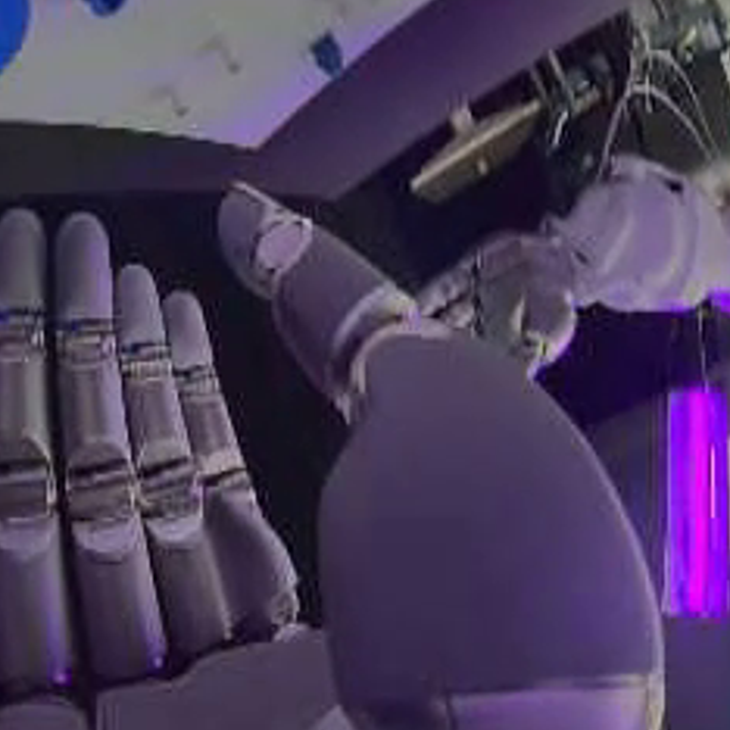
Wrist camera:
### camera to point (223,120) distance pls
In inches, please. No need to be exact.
12 in

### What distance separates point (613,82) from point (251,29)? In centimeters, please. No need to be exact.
89 cm

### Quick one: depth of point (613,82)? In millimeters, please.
784 mm

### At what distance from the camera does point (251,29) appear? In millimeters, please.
232 mm

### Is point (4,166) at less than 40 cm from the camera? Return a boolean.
True

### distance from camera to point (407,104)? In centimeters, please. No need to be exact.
52 cm

